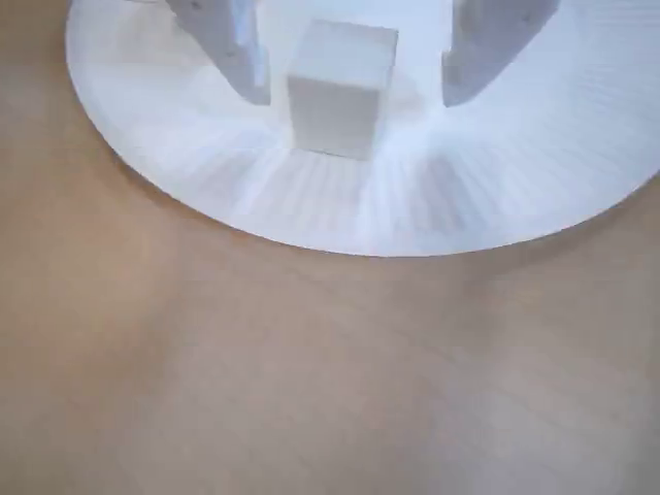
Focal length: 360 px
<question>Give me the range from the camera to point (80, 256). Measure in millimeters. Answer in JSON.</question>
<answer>{"answer_mm": 108}</answer>
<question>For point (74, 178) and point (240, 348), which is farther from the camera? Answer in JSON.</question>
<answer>{"answer": "point (74, 178)"}</answer>
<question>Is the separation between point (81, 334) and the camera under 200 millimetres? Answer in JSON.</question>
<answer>{"answer": true}</answer>
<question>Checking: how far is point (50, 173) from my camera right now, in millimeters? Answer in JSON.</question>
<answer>{"answer_mm": 120}</answer>
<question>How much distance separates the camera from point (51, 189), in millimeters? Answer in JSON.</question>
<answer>{"answer_mm": 118}</answer>
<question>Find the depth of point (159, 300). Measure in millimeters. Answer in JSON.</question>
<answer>{"answer_mm": 101}</answer>
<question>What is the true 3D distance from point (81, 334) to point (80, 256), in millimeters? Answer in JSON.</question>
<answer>{"answer_mm": 24}</answer>
